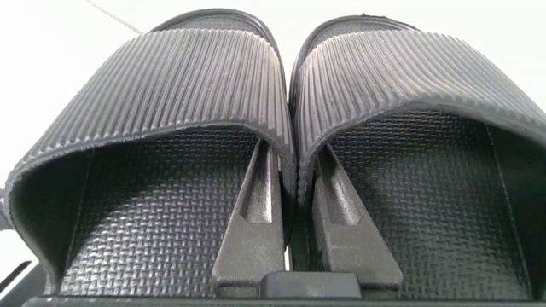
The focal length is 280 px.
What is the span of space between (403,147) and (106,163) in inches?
4.85

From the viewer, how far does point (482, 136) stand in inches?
4.70

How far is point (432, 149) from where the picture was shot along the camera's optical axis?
0.393 feet

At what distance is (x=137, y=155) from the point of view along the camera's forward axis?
0.12 m

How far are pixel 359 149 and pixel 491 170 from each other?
0.180ft

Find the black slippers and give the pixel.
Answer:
[196, 101]

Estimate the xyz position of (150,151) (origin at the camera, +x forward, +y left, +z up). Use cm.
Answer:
(11.9, 5.2, 0.1)

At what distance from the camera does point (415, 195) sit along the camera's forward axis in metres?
0.11

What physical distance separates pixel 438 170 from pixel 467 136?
0.02 meters

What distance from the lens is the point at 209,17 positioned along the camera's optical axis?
0.503ft

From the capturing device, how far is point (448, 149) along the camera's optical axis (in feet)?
0.39

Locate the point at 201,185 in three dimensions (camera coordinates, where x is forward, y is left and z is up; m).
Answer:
(0.114, 0.029, -0.013)

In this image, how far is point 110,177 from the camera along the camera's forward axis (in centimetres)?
10.8

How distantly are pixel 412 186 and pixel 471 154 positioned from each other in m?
0.03

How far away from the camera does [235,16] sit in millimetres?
151
